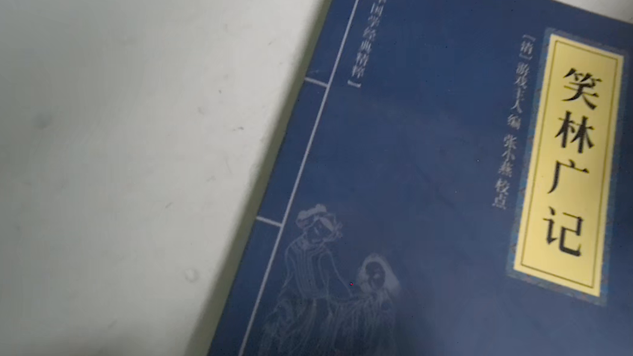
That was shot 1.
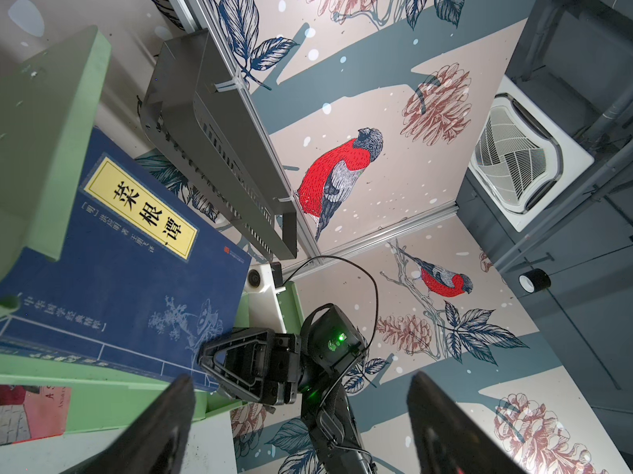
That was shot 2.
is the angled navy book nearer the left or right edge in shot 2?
Left

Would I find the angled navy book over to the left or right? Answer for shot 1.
Right

